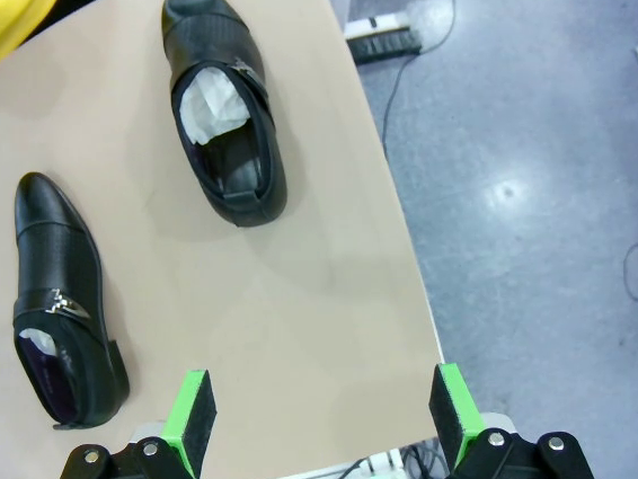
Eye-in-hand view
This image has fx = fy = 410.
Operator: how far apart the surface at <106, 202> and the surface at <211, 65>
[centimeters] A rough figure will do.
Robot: 20 cm
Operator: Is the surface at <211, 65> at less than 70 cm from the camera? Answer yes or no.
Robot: yes
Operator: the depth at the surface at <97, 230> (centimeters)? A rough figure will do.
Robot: 39 cm
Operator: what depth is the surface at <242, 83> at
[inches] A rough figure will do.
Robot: 12 in
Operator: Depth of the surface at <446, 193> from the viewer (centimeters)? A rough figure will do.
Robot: 127 cm
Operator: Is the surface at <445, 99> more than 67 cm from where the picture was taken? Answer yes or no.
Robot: yes
